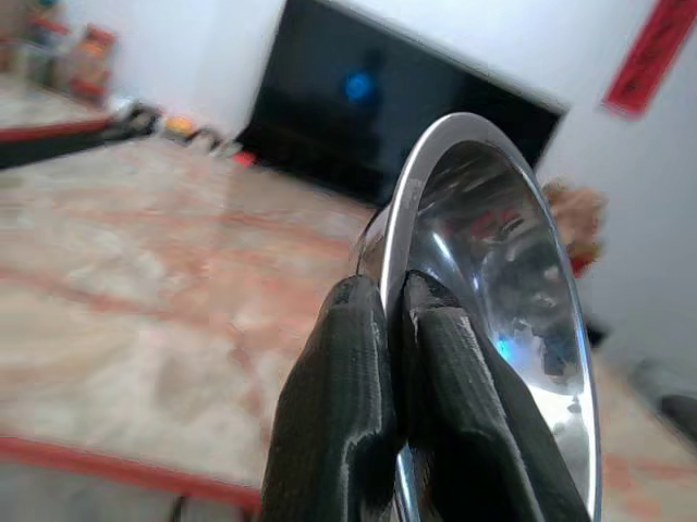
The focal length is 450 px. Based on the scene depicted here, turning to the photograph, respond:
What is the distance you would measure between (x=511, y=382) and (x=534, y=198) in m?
0.15

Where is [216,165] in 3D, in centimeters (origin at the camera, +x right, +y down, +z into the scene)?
(-34.0, -24.3, 110.3)

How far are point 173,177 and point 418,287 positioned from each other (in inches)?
34.14

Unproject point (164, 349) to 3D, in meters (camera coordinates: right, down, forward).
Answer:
(-0.152, 0.070, 0.359)

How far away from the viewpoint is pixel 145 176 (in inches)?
31.79

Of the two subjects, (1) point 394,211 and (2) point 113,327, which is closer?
(1) point 394,211

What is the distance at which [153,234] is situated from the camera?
1.814ft

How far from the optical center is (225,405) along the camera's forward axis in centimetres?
32.8

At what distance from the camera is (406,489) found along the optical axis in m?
0.08

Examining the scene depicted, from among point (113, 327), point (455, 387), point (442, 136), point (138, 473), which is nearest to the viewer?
point (455, 387)

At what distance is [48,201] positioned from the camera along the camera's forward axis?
0.53 m

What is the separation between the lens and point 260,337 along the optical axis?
1.402ft

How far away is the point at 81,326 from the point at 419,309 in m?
0.35

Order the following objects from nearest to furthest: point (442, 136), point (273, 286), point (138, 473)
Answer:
point (442, 136)
point (138, 473)
point (273, 286)

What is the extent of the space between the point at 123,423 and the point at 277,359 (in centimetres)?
14.9

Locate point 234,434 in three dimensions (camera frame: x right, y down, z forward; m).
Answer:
(-0.081, 0.118, 0.304)

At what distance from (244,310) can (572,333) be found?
33.5 centimetres

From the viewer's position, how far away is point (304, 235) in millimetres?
818

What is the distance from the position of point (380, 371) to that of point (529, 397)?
2.3 centimetres

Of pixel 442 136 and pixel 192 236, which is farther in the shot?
pixel 192 236

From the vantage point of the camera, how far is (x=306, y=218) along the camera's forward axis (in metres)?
0.94

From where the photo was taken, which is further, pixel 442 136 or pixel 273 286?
pixel 273 286

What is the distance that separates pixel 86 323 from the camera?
0.35 metres
